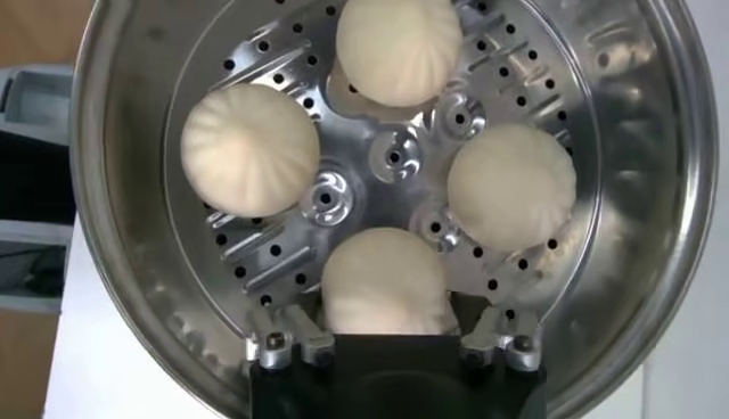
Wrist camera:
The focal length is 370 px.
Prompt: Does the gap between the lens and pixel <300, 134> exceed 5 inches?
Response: Yes.

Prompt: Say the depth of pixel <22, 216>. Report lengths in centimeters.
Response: It's about 72.4 centimeters away.

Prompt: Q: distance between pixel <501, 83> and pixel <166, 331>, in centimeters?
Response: It's about 23.7 centimeters.

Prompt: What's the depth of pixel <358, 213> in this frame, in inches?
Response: Pixel <358, 213> sits about 9.3 inches away.

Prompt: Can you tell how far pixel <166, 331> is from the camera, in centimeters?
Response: It's about 16.1 centimeters away.

